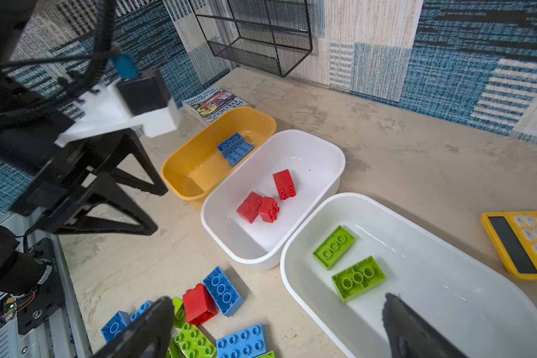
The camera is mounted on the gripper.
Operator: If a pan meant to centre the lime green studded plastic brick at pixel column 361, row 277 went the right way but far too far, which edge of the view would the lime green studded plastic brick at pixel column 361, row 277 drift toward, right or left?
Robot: left
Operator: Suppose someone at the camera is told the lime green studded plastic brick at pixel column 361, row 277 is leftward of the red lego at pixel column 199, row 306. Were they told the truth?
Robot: no
